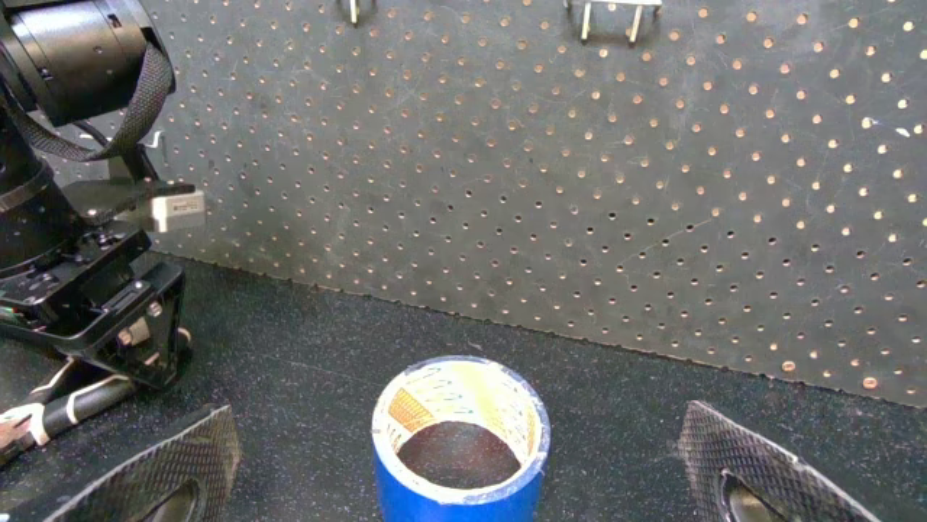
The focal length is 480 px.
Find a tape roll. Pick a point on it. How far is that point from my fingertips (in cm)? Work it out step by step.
Where the fingertips would meet: at (462, 411), depth ≈ 9.9 cm
Tape roll: at (455, 389), depth ≈ 28.4 cm
Forward = object depth - fingertip depth = 28.4 - 9.9 = 18.5 cm
Right of the fingertips ≈ -0.4 cm
Down from the fingertips ≈ 4.4 cm
Distance = sqrt(forward^2 + right^2 + down^2) = sqrt(18.5^2 + (-0.4)^2 + 4.4^2) = 19.0 cm
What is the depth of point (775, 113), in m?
0.28
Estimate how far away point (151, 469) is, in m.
0.07
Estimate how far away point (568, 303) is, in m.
0.36
